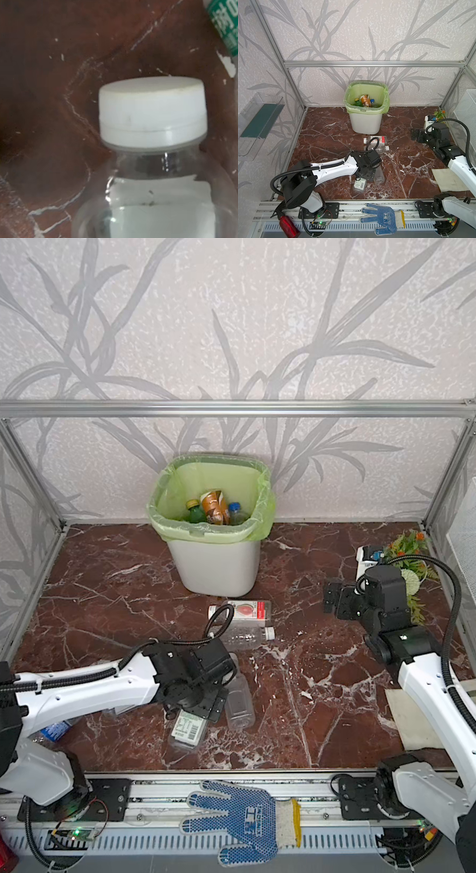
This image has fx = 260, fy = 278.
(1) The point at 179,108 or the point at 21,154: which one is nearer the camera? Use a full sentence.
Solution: Checking the point at 179,108 against the point at 21,154, the one with less depth is the point at 179,108.
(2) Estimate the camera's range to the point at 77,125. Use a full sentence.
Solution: The camera is separated from the point at 77,125 by 13.1 centimetres.
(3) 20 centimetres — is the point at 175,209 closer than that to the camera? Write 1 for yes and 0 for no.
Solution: 1
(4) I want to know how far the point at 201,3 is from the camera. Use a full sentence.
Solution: The point at 201,3 has a depth from the camera of 10.6 centimetres.
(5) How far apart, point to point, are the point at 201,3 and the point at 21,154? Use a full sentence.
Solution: The direct distance between the point at 201,3 and the point at 21,154 works out to 11.1 centimetres.
